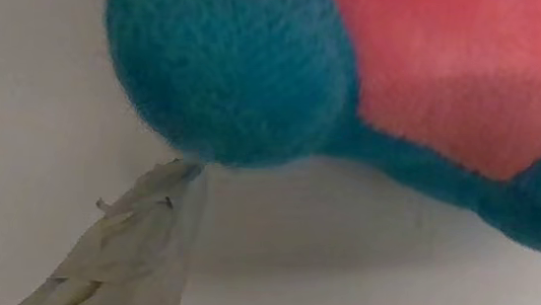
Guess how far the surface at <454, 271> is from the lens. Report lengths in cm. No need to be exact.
Estimated at 16 centimeters.
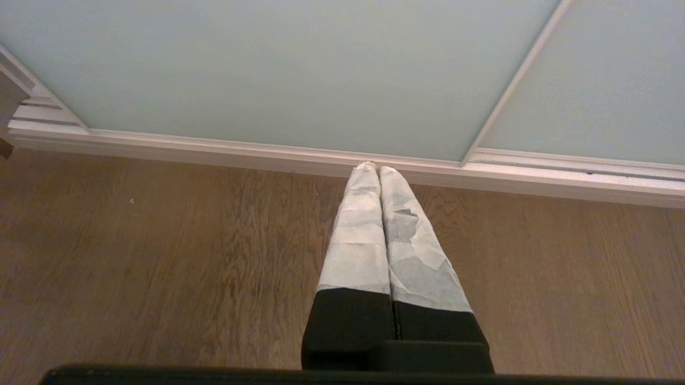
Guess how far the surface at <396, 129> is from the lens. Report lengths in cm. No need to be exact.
Estimated at 64 centimeters.
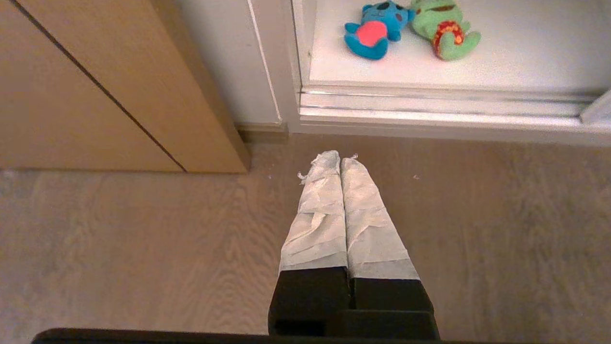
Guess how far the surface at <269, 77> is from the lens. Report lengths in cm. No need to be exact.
Estimated at 61 centimeters.
